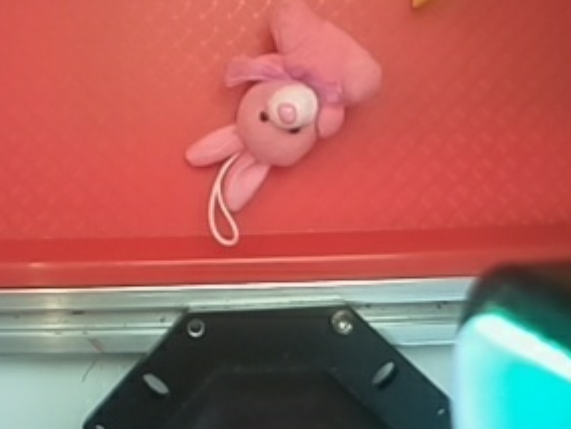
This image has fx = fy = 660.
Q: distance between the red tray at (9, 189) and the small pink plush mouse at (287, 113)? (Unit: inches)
4.8 inches
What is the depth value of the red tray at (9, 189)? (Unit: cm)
27.0 centimetres
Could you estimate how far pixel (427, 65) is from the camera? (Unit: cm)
29.0 centimetres
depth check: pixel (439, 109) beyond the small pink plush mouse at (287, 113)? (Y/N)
Y
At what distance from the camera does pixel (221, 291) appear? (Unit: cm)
27.7 centimetres
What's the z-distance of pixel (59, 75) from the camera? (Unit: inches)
10.6 inches
